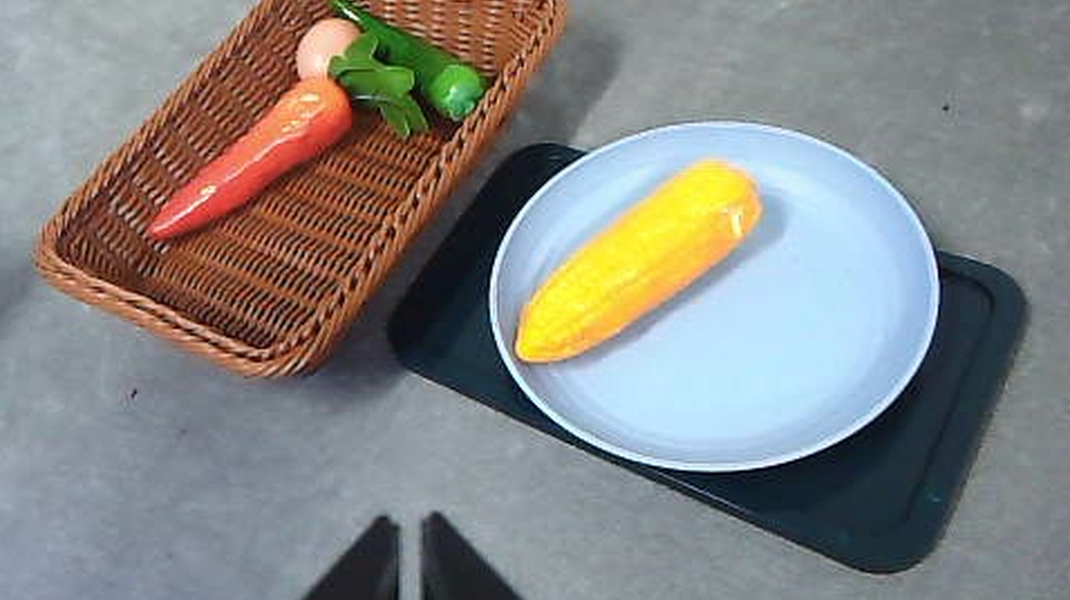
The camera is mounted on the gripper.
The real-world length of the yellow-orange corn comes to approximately 5.3 inches.
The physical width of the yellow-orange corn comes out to 1.7 inches.
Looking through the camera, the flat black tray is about 15.9 inches away.
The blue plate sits 18.0 inches from the camera.
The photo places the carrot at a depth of 22.5 inches.
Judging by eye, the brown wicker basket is 21.9 inches from the camera.
